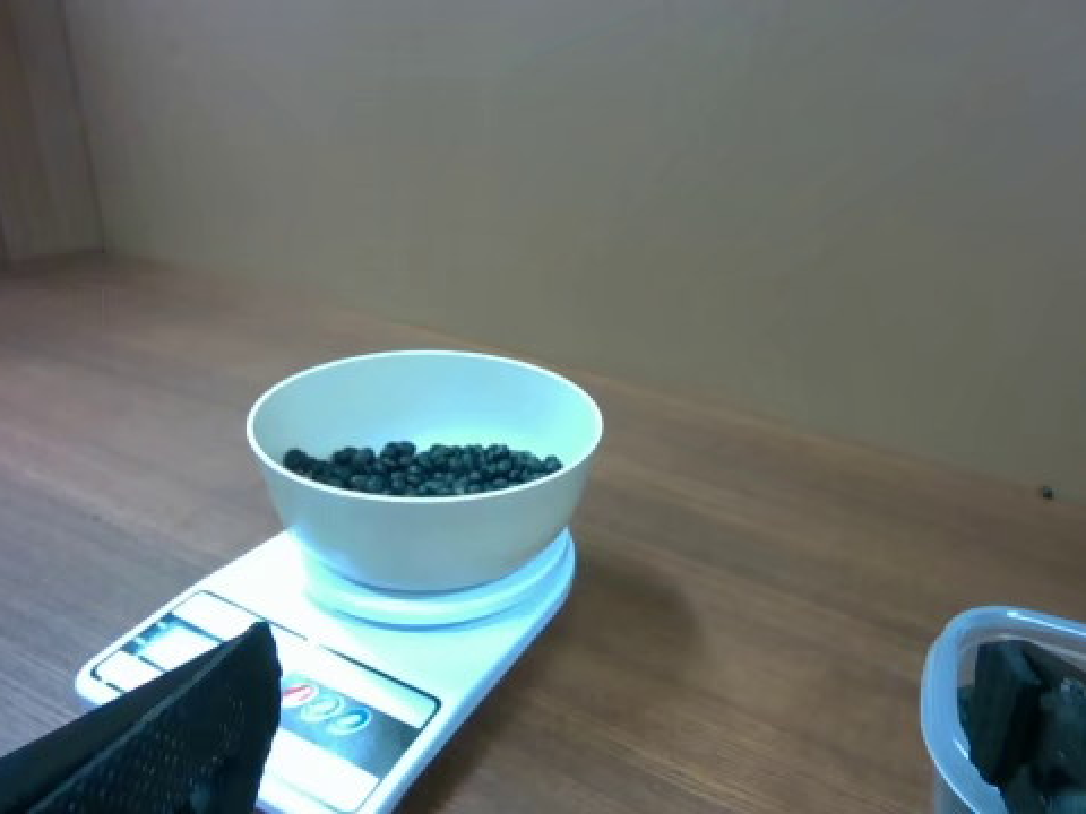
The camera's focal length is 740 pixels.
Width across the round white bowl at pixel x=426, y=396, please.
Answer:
13.4 cm.
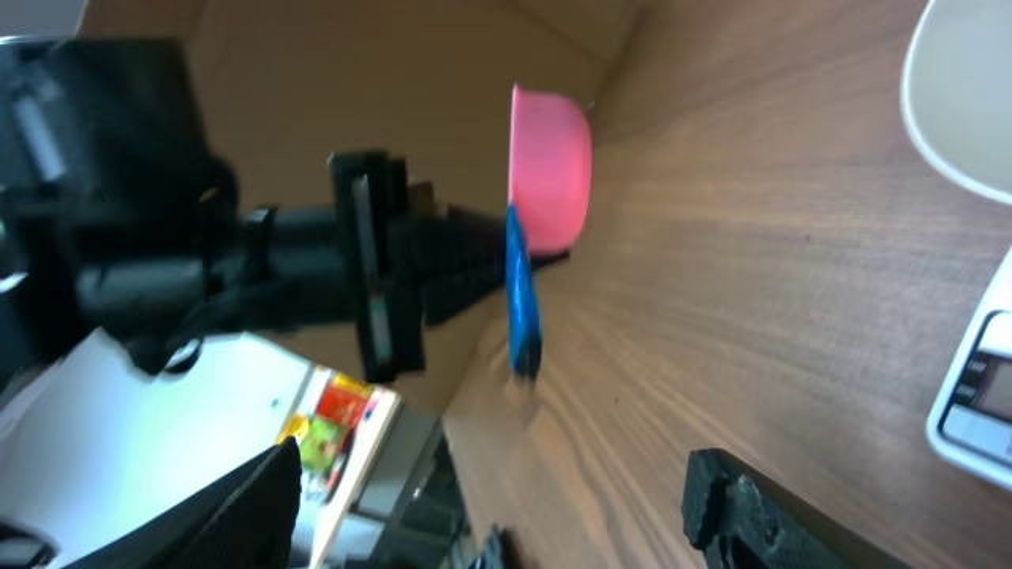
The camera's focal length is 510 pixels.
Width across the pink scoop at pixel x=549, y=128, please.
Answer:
3.3 cm.
